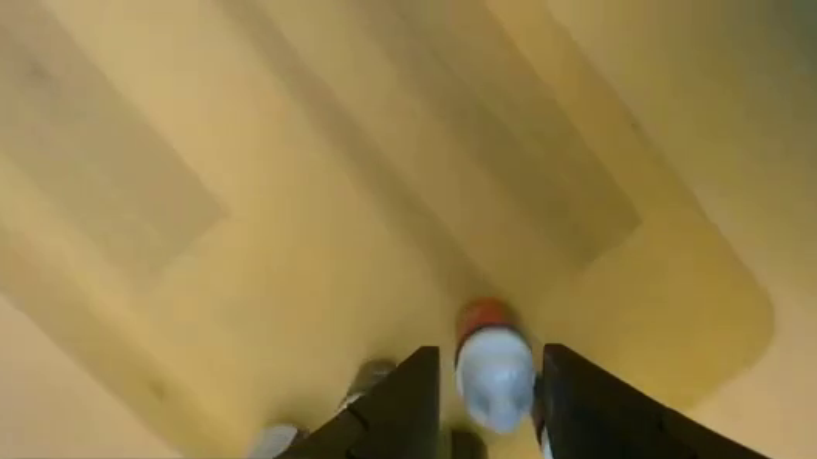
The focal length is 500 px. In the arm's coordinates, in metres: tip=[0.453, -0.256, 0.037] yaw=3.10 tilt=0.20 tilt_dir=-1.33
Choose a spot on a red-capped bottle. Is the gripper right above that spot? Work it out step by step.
Red-capped bottle: pixel (491, 371)
Where the gripper would land: (496, 370)
Gap right in the picture ≈ -0.001 m
Gap up in the picture ≈ 0.001 m
Picture right, in the arm's axes = (cos(yaw), sin(yaw)) = (cos(3.10), sin(3.10)) = (-0.999, 0.042)
Picture up, in the arm's axes = (-sin(yaw), cos(yaw)) = (-0.042, -0.999)
Move = gap right * picture right + gap up * picture up = -0.001 * (-0.999, 0.042) + 0.001 * (-0.042, -0.999) = (0.001, -0.001) m
Goal = tip + move = (0.453, -0.256) + (0.001, -0.001) = (0.454, -0.257) m
Distance to move = sqrt(0.001^2 + (-0.001)^2) = 0.001 m
Lined up (within 0.02 m)? 0.001 < 0.02, so yes
